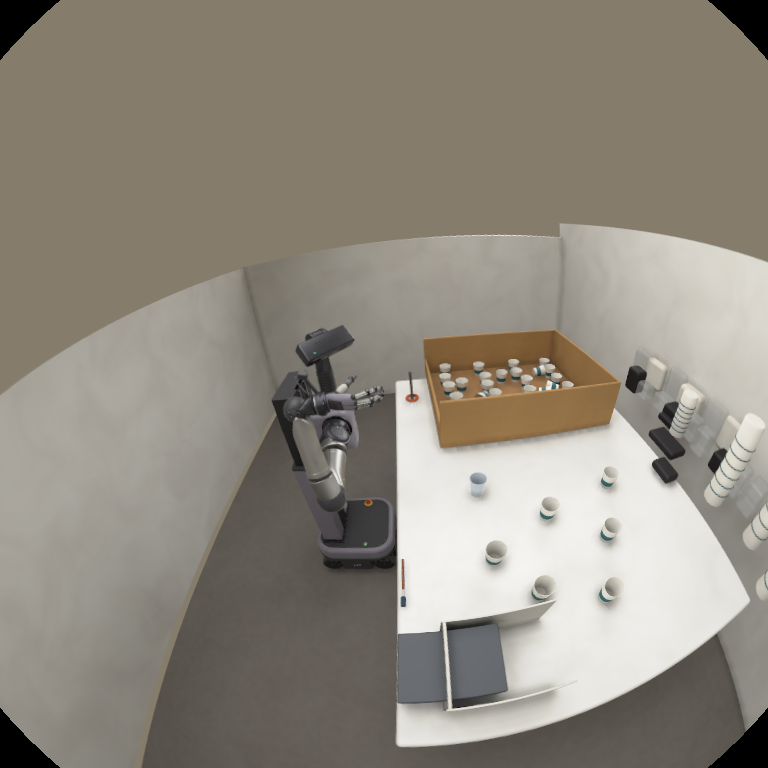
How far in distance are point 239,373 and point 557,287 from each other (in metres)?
3.260

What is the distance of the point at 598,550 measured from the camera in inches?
29.59

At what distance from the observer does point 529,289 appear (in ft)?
8.906

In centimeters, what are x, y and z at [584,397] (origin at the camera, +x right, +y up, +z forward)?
(95.0, -6.4, 121.8)

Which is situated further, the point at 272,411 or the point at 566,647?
the point at 272,411

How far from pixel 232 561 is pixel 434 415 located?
164.1 cm

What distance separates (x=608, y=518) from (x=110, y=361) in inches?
91.81

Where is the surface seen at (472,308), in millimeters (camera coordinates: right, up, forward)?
(875, 746, 2845)

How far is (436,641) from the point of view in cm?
53.0

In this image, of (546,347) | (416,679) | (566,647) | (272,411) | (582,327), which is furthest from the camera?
(272,411)

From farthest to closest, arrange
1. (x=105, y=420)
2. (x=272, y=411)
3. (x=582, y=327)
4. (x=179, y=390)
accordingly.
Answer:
1. (x=272, y=411)
2. (x=582, y=327)
3. (x=179, y=390)
4. (x=105, y=420)

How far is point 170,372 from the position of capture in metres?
1.644

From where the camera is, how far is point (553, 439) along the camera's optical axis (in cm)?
129.5

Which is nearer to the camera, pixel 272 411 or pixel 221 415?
pixel 221 415

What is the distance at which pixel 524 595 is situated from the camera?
699 mm

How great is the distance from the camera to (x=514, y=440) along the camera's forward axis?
1341mm

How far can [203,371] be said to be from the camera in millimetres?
2021

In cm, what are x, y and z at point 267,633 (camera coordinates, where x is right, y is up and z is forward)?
(-64.2, -137.6, 118.2)

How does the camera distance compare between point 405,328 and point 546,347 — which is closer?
point 546,347

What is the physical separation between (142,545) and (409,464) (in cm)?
157.0

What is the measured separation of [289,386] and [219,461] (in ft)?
4.775

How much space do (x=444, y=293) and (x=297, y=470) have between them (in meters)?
2.206

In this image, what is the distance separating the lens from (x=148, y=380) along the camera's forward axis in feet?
4.701
